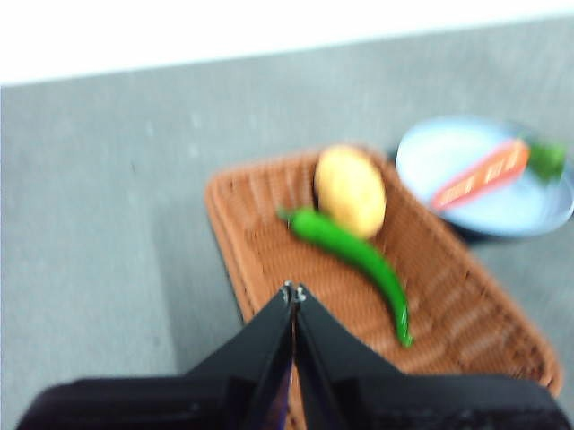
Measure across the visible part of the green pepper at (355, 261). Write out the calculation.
Real span ≈ 14.0 cm
Edges: (303, 208), (408, 316)
Span in pixels = sqrt((408 - 303)^2 + (316 - 208)^2) = 151 px
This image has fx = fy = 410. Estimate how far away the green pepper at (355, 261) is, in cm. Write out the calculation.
Distance from the camera = focal length * real span / span in pixels = 410 * 14.0 / 151 = 38.0 cm
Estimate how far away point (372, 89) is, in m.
0.672
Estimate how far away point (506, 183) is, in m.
0.502
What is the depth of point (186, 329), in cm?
35.4
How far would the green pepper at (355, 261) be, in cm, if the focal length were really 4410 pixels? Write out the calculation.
Distance from the camera = focal length * real span / span in pixels = 4410 * 14.0 / 151 = 408.9 cm
